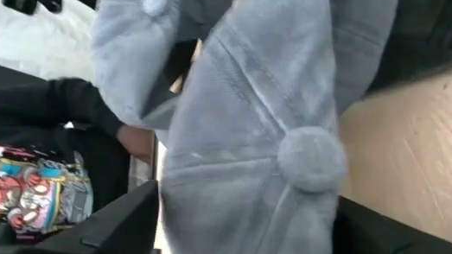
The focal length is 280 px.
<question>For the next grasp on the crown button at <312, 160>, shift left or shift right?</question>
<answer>right</answer>
